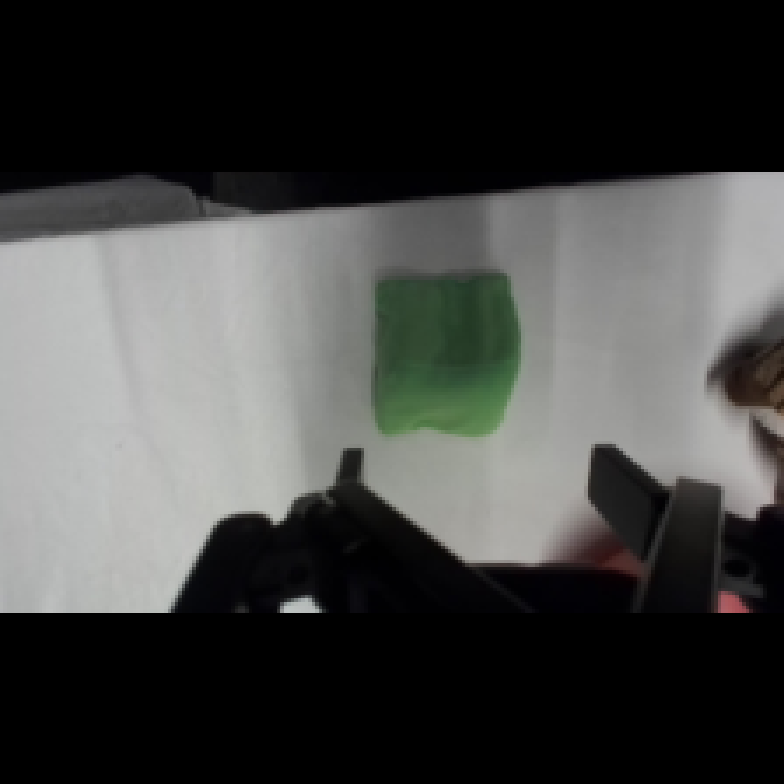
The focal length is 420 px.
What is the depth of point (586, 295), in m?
0.258
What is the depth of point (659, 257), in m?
0.253
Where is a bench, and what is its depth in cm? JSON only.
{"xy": [176, 386], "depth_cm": 27.2}
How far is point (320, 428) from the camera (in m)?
0.278
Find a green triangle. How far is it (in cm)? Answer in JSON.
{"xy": [446, 351], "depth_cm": 22.6}
